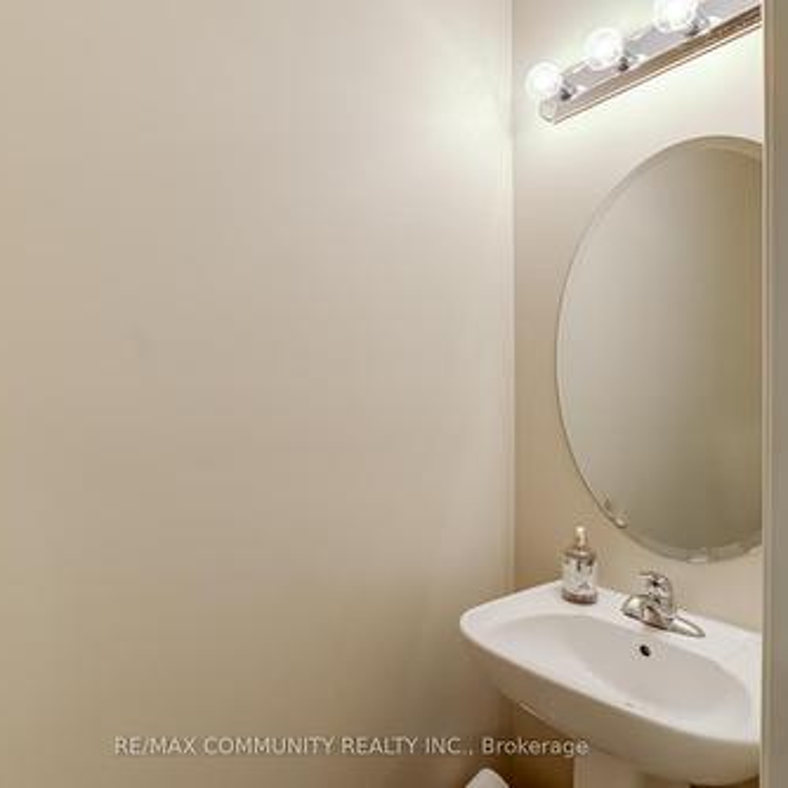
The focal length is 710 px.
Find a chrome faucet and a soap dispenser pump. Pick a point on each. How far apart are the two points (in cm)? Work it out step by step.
Chrome faucet: pixel (659, 607), depth ≈ 129.5 cm
Soap dispenser pump: pixel (579, 569), depth ≈ 141.9 cm
Gap in the image plane ≈ 11.4 cm
Depth gap = 141.9 − 129.5 = 12.4 cm
Distance = √(gap in the image plane² + depth gap²) = √(11.4² + 12.4²) = 16.8 cm
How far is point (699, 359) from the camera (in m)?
1.293
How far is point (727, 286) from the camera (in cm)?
124.3
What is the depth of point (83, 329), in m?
1.404
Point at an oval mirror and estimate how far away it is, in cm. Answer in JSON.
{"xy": [671, 350], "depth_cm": 134.3}
